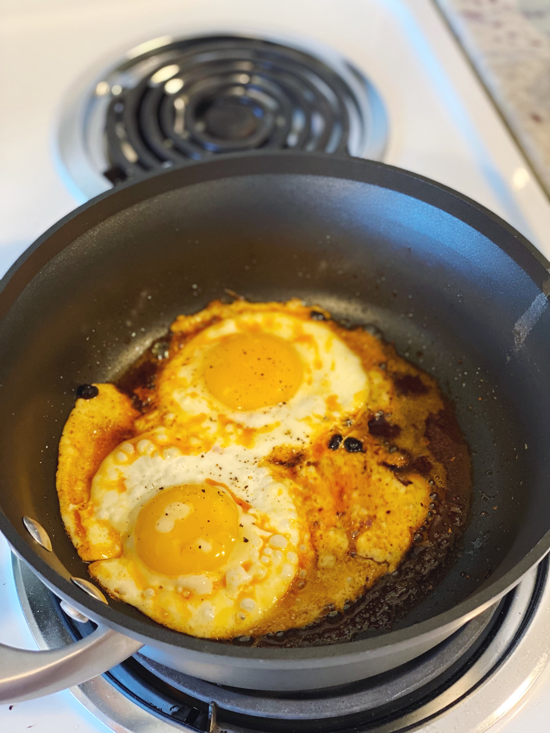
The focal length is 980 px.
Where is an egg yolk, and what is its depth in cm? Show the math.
Position in the image: (187, 530)
Endpoints: (136, 549), (238, 510)
Size in the image = √((238 − 136)² + (549 − 510)²) = 109 px
Real size ≈ 4.3 cm
Distance from the camera = focal length × real size / size in the image = 980 × 4.3 / 109 = 38.7 cm
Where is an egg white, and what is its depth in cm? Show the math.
Position in the image: (199, 589)
Endpoints: (96, 473), (284, 592)
Size in the image = √((284 − 96)² + (592 − 473)²) = 222 px
Real size ≈ 8.9 cm
Distance from the camera = focal length × real size / size in the image = 980 × 8.9 / 222 = 39.3 cm
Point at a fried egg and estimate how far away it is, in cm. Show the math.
Position in the image: (251, 473)
Endpoints: (72, 537), (441, 402)
Size in the image = √((441 − 72)² + (537 − 402)²) = 393 px
Real size ≈ 16.5 cm
Distance from the camera = focal length × real size / size in the image = 980 × 16.5 / 393 = 41.1 cm
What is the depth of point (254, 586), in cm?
38.2
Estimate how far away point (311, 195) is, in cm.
43.3
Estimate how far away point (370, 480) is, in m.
0.414
